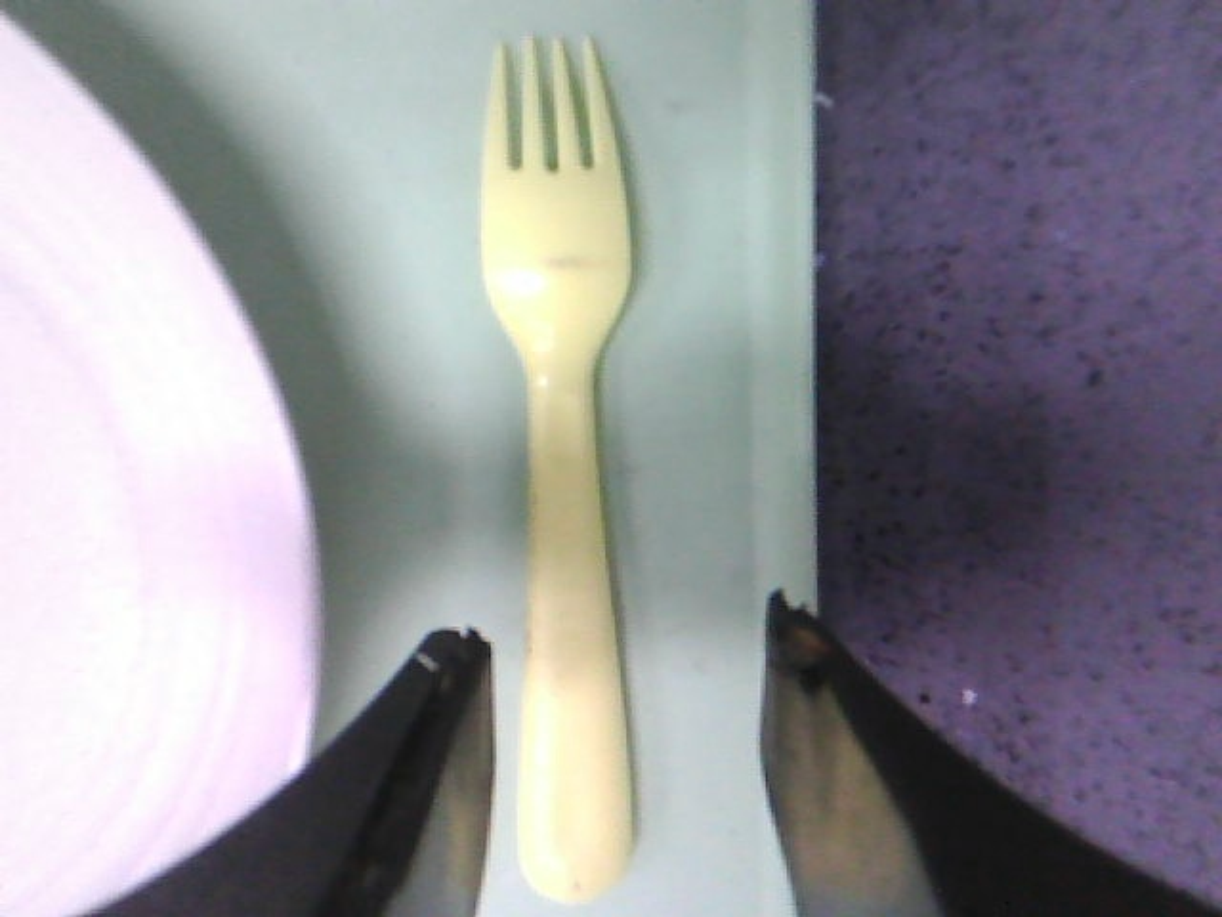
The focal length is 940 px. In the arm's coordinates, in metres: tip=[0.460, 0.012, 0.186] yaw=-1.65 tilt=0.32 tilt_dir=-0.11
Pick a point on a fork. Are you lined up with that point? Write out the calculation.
Fork: at (554, 209)
Spot straight below the gripper: (622, 597)
Gap right in the image ≈ -0.011 m
Gap up in the image ≈ 0.069 m
Image right, in the arm's axes = (cos(yaw), sin(yaw)) = (cos(-1.65), sin(-1.65)) = (-0.079, -0.997)
Image up, in the arm's axes = (-sin(yaw), cos(yaw)) = (0.997, -0.079)
Move = gap right × image right + gap up × image up = -0.011 × (-0.079, -0.997) + 0.069 × (0.997, -0.079) = (0.070, 0.006) m
Goal = tip + move = (0.460, 0.012) + (0.070, 0.006) = (0.530, 0.018) m
Length of the move = √(0.070² + 0.006²) = 0.070 m
Lined up (within 0.02 m)? 0.070 ≥ 0.02, so no
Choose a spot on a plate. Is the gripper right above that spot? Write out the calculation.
Plate: at (159, 593)
Spot straight below the gripper: (622, 597)
Gap right in the image ≈ -0.083 m
Gap up in the image ≈ 0.004 m
Image right, in the arm's axes = (cos(yaw), sin(yaw)) = (cos(-1.65), sin(-1.65)) = (-0.079, -0.997)
Image up, in the arm's axes = (-sin(yaw), cos(yaw)) = (0.997, -0.079)
Move = gap right × image right + gap up × image up = -0.083 × (-0.079, -0.997) + 0.004 × (0.997, -0.079) = (0.011, 0.082) m
Goal = tip + move = (0.460, 0.012) + (0.011, 0.082) = (0.471, 0.094) m
Length of the move = √(0.011² + 0.082²) = 0.083 m
Lined up (within 0.02 m)? 0.083 ≥ 0.02, so no
